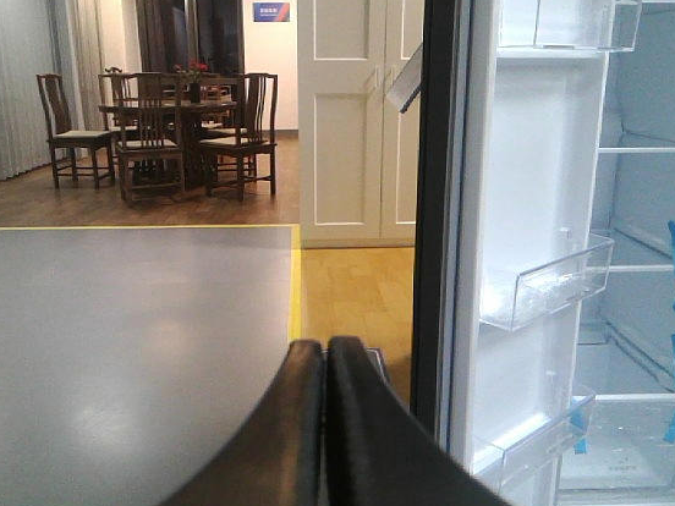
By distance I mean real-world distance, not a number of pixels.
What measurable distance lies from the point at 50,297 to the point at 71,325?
1.339 feet

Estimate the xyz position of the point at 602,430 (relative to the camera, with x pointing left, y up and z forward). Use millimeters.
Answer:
(-550, -369, 1295)

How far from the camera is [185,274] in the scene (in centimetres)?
293.7

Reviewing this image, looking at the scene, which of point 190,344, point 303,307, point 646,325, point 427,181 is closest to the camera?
point 427,181

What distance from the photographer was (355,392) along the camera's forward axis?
9.6 centimetres

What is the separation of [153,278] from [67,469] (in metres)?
1.347

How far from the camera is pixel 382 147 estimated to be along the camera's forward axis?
11.183 ft

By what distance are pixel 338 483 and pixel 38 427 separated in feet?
6.558

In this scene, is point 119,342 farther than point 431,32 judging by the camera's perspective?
Yes

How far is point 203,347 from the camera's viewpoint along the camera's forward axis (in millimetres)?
2176

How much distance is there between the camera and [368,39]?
325.7cm

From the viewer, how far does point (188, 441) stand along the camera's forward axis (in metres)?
1.658

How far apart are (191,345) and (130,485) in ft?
2.428

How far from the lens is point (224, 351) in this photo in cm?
214.4

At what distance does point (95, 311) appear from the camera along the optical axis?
266.2 centimetres

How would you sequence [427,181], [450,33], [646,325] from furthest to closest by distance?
[646,325], [427,181], [450,33]

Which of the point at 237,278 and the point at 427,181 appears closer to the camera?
the point at 427,181

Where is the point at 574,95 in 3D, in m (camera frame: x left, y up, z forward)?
(-0.364, 0.243, 0.939)

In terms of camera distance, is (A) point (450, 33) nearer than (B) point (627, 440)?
Yes

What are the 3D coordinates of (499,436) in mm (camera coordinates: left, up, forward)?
(-261, -297, 1000)

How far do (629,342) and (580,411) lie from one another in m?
0.381

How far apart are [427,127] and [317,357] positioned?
29.60 inches

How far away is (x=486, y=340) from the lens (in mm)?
936
